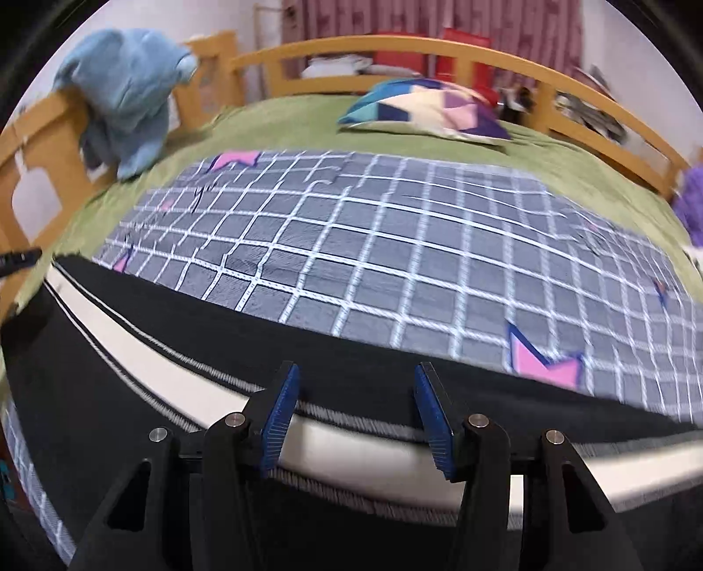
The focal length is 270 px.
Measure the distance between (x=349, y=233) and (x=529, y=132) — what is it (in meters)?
0.732

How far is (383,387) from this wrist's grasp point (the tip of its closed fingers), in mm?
26

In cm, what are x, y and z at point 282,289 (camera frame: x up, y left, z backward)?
(0.8, 6.0, -21.4)

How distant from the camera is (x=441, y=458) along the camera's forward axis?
0.076 m

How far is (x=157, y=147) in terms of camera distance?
48.7 cm

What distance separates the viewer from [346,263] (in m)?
0.224

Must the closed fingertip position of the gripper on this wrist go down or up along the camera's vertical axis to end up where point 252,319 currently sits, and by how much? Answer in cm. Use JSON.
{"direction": "up", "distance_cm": 2.2}

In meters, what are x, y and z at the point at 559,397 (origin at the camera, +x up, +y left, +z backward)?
(-0.064, -0.133, -0.132)

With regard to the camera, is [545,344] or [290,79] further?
[290,79]

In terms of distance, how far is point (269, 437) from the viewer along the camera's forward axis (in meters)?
0.076

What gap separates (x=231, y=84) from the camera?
734mm

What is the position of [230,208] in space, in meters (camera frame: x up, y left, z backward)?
(0.106, 0.148, -0.280)

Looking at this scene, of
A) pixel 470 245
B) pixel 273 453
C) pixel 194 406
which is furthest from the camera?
pixel 470 245

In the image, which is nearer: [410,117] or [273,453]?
[273,453]

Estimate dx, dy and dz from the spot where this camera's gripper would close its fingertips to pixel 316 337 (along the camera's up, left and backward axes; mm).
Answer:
(11, 27, -43)

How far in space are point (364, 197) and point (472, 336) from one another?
0.178 m

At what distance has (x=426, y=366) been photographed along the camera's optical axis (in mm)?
122

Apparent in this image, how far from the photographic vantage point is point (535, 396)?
136 millimetres

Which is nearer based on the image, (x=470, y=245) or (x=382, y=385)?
(x=382, y=385)

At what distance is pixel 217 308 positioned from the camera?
0.623 feet

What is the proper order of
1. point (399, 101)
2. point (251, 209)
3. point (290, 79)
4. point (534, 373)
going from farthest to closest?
point (290, 79)
point (399, 101)
point (251, 209)
point (534, 373)

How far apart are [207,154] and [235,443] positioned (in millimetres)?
640

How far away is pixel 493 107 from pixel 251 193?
155.5 cm

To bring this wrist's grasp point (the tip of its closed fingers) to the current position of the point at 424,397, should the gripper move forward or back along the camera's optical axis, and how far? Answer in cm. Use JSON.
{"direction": "back", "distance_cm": 2.2}

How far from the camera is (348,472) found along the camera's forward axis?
11.4 cm

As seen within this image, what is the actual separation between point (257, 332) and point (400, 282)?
0.373 feet

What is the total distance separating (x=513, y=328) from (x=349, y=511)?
0.169m
